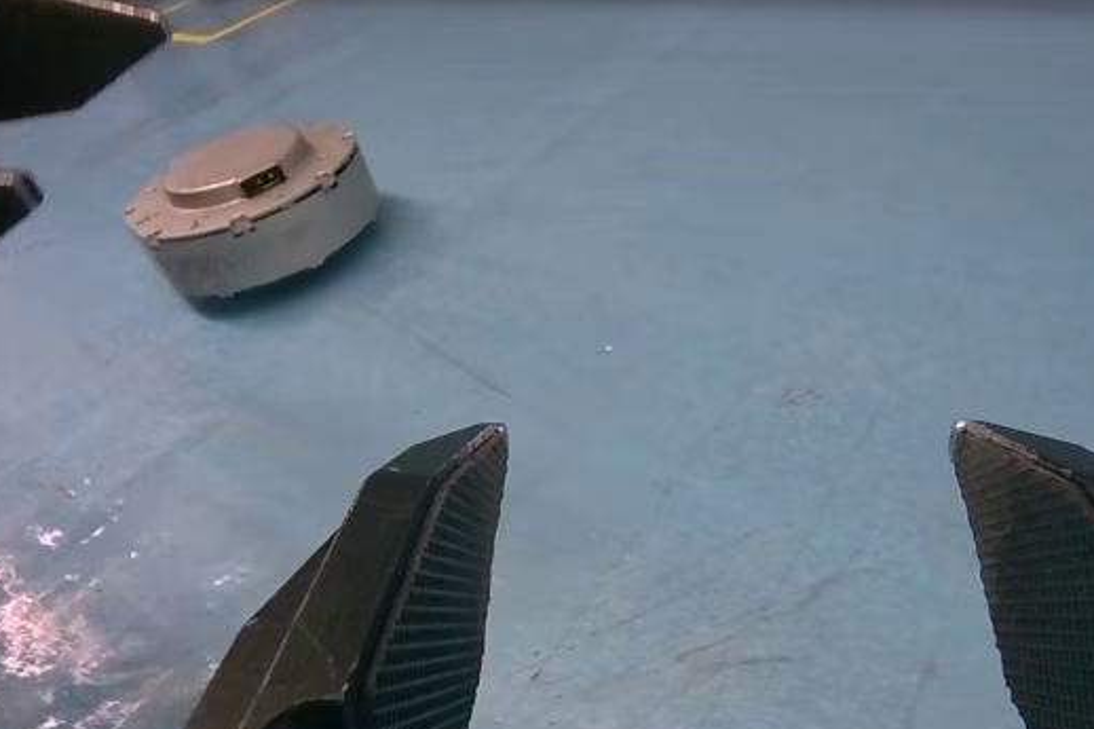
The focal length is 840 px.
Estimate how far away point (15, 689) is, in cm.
21.6
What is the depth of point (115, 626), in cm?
22.7
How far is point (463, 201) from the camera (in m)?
0.39
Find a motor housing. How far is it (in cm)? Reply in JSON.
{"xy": [252, 214], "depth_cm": 32.1}
